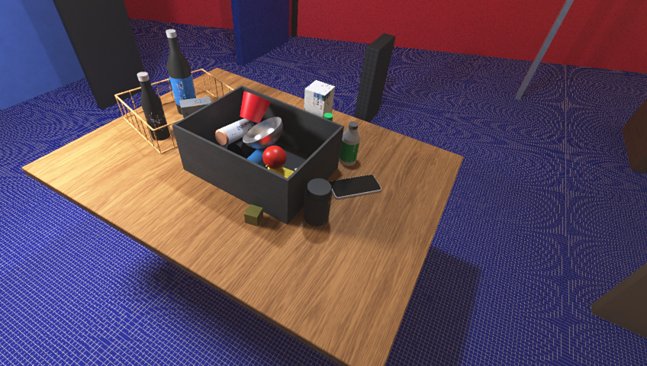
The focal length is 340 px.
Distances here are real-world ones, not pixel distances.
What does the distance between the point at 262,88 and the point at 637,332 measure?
1.98 metres

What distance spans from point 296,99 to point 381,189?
23.99 inches

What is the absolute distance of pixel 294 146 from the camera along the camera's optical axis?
1.19 metres

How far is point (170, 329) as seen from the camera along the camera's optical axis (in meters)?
1.34

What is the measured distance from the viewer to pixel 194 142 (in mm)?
954

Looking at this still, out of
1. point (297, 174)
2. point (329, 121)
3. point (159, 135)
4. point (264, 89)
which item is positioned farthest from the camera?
point (264, 89)

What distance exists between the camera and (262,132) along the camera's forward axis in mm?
1106

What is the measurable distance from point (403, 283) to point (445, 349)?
0.74 m

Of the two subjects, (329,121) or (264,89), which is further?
(264,89)

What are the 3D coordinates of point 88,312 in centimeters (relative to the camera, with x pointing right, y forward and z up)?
(-94.7, 136.3, -52.2)

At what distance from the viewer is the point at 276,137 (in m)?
1.02

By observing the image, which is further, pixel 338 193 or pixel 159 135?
pixel 159 135

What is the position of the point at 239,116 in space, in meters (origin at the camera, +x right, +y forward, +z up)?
(-0.301, 1.204, 0.238)

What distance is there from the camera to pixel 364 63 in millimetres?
2159

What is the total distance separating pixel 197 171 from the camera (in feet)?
3.42

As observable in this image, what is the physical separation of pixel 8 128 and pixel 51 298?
4.663 feet

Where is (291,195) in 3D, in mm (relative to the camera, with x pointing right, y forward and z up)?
(-86, 890, -33)

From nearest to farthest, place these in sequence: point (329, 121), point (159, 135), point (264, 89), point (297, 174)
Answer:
1. point (297, 174)
2. point (329, 121)
3. point (159, 135)
4. point (264, 89)

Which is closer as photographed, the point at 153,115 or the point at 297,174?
the point at 297,174

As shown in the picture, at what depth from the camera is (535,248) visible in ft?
5.89

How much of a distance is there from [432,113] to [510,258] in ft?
4.49

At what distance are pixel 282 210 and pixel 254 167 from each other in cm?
14.1

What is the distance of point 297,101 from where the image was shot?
1441mm
